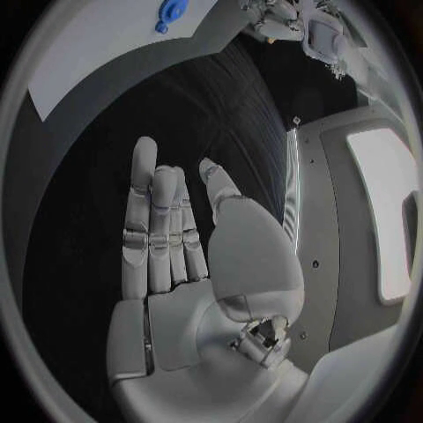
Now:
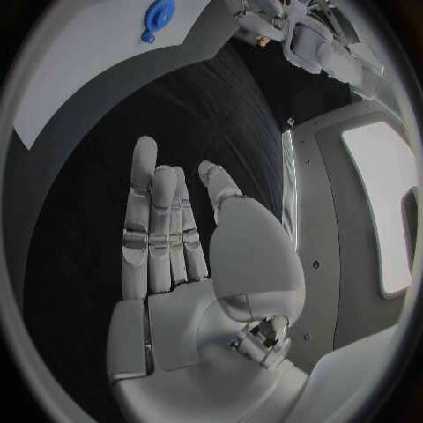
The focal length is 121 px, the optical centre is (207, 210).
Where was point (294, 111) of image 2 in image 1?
[300, 111]
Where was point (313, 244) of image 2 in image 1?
[313, 244]
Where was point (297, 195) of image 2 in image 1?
[300, 194]
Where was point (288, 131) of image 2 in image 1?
[293, 130]
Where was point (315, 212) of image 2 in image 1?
[316, 213]
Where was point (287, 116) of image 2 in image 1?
[293, 115]
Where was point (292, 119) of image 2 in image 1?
[297, 118]
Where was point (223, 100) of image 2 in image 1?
[229, 95]
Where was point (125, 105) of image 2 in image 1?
[132, 94]
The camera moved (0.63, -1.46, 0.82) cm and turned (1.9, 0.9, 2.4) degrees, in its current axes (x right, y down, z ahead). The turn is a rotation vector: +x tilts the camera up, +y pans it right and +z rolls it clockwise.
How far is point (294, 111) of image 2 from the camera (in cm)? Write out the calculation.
In image 1: (300, 111)
Lens distortion: too large to triangulate
Depth ≈ 200.6 cm
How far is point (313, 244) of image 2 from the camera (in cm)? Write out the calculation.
In image 1: (313, 244)
Lens distortion: too large to triangulate
Depth ≈ 126.0 cm
